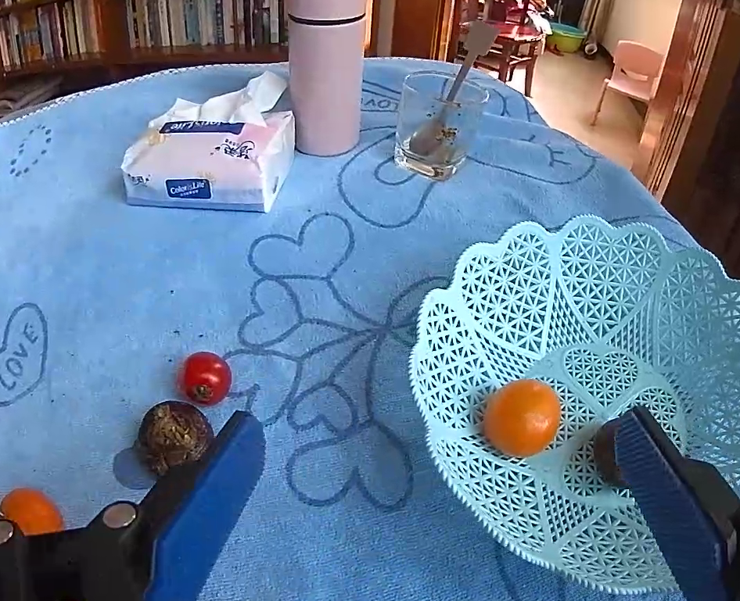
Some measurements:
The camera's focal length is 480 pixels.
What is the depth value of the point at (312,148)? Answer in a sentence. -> The camera is 16 inches from the point at (312,148).
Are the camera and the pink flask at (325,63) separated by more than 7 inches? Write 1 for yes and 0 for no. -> 1
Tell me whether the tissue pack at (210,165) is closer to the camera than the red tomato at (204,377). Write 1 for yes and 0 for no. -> 0
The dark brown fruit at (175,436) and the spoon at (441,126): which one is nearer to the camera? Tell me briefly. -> Going with the dark brown fruit.
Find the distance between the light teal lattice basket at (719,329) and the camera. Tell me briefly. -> Close to 9 inches.
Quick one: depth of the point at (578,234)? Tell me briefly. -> 10 inches.
